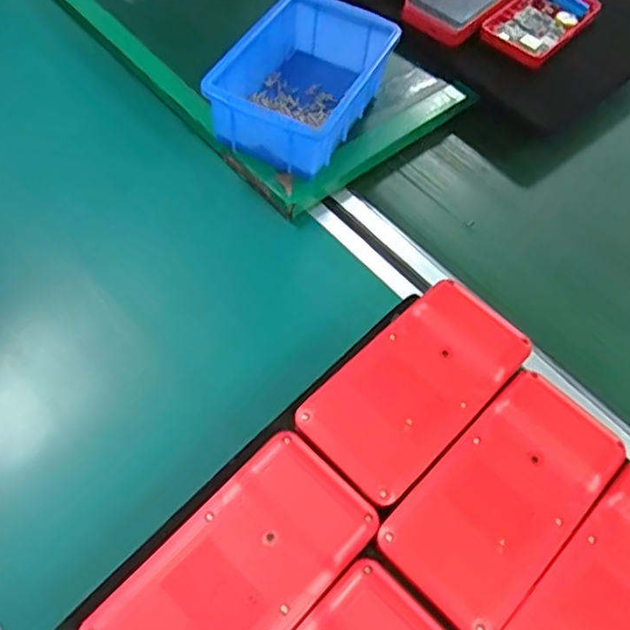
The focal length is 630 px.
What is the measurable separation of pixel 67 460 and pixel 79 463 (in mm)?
19

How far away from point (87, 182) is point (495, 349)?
2.197ft

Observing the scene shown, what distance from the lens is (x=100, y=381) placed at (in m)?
1.065

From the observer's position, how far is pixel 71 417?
3.485 ft

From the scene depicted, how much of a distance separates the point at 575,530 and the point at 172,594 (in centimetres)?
17.6

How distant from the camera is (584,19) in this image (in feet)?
1.894

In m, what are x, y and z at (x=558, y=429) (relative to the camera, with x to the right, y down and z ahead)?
(0.118, 0.055, 0.305)

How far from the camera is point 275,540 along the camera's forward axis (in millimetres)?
271

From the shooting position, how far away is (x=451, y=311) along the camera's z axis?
0.335 metres

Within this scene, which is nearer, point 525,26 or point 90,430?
point 525,26

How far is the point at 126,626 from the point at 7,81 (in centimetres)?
57.9

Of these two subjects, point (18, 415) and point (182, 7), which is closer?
point (182, 7)

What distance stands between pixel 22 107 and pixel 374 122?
1.348 feet

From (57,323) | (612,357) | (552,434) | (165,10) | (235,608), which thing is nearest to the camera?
(235,608)

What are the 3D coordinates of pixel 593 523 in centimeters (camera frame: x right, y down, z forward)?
(12.5, 9.3, 28.3)

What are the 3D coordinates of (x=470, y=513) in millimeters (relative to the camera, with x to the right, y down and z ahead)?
(70, 89, 283)

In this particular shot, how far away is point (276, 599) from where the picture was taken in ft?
0.855

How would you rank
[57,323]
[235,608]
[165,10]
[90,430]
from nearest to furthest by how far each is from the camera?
[235,608] < [165,10] < [57,323] < [90,430]

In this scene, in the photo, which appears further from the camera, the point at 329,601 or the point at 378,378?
the point at 378,378

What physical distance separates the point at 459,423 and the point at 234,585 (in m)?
0.126

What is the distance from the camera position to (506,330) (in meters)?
0.330

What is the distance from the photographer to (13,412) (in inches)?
40.21

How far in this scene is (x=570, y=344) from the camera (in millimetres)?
561
